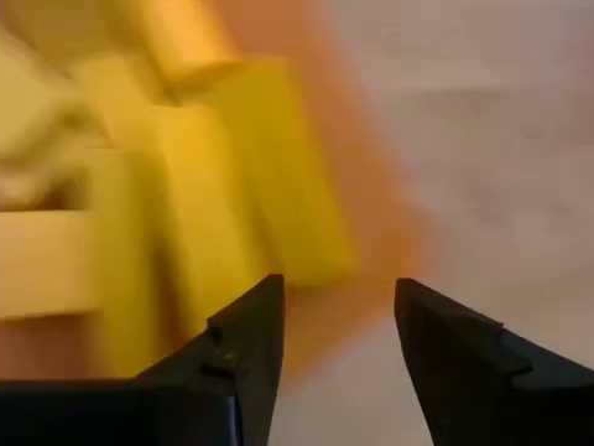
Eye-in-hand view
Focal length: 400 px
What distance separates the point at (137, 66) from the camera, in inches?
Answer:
5.3
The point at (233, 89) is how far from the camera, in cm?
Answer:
13.3
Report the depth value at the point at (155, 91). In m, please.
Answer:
0.135
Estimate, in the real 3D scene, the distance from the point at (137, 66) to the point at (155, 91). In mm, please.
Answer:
10
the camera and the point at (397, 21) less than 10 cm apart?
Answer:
no
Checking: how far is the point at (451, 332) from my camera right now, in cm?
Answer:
7.3
